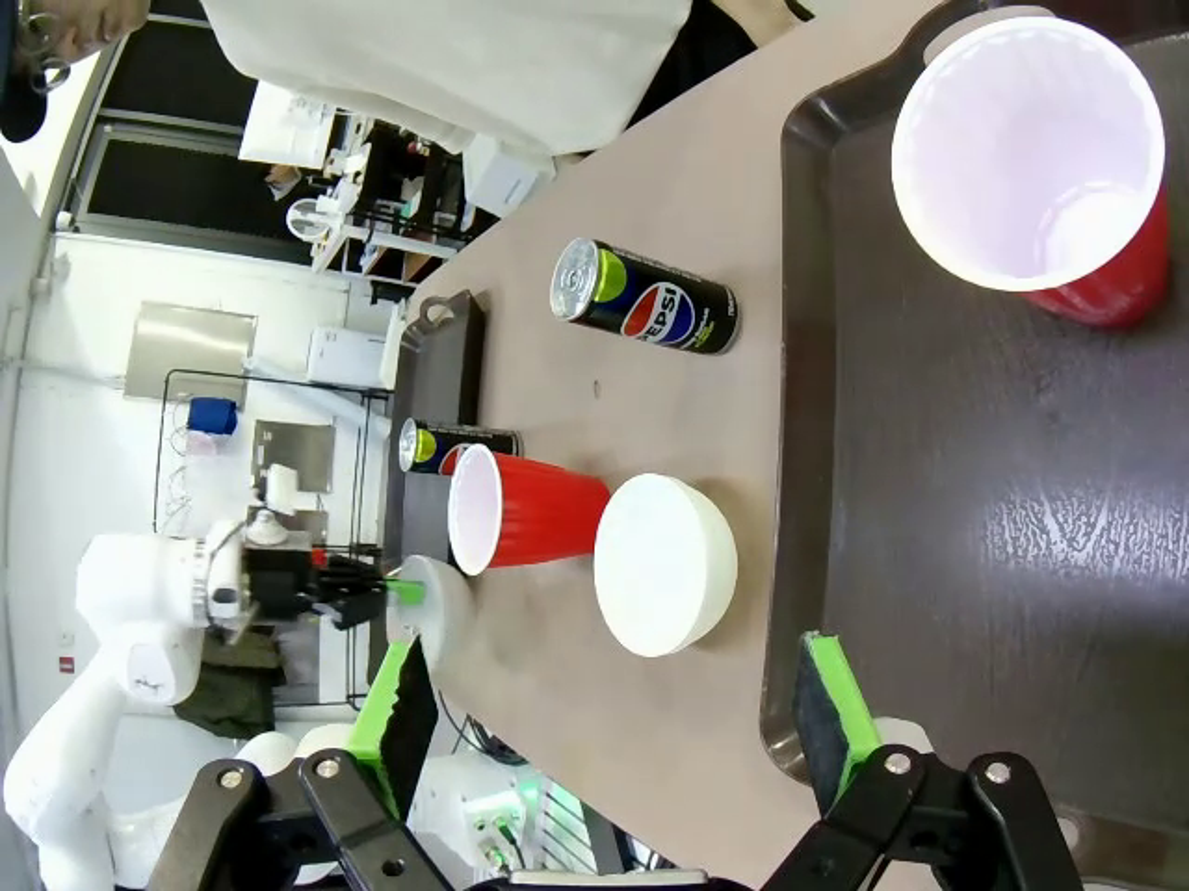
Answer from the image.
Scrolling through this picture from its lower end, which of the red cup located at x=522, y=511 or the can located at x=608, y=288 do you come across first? the red cup
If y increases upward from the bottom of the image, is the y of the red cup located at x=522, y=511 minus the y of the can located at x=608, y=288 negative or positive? negative
